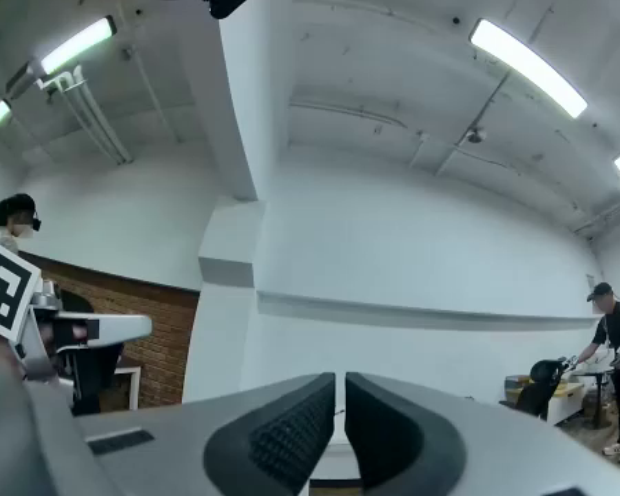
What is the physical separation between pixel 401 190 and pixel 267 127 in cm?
138.9

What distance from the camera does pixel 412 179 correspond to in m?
2.070

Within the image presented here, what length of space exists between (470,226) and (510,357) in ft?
4.905

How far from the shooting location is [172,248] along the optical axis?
66.53 inches

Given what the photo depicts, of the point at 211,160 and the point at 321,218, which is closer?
the point at 321,218

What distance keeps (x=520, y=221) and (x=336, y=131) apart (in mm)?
2629

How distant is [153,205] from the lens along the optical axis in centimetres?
188.0

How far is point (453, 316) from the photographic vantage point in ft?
5.198

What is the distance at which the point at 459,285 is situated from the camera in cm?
155.1

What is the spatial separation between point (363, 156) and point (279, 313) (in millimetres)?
1838

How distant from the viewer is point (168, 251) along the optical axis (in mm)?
1677

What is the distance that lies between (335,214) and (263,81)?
115.1 cm

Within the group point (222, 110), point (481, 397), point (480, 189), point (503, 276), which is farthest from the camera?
point (480, 189)

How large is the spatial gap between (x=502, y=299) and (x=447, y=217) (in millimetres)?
1029

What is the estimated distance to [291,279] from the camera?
5.105 feet

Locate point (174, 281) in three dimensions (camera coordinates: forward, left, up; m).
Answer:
(1.568, 1.113, -0.253)

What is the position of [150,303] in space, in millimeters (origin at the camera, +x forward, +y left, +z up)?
(1615, 1426, -457)

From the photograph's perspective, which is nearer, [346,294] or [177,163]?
[346,294]

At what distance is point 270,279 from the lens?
155.4 cm

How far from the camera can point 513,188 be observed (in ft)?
6.406

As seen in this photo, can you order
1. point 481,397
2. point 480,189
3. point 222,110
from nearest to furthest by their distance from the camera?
point 222,110, point 481,397, point 480,189

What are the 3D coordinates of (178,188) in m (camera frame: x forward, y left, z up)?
(1.976, 1.346, 0.621)

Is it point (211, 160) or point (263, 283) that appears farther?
point (211, 160)
